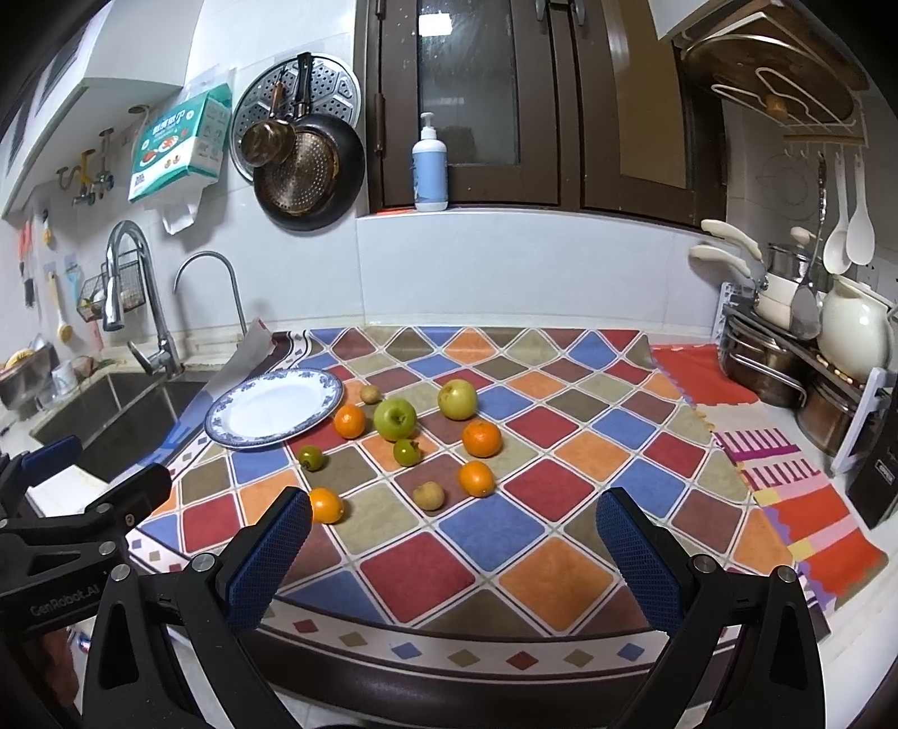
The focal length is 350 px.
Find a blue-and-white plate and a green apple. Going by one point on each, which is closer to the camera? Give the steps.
Blue-and-white plate: pixel (269, 408), depth ≈ 45.5 cm
Green apple: pixel (394, 416), depth ≈ 37.4 cm
Compare the depths: 37.4 < 45.5
Closer: green apple
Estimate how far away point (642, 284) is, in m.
0.563
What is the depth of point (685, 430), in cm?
38.2
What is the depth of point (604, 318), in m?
0.603
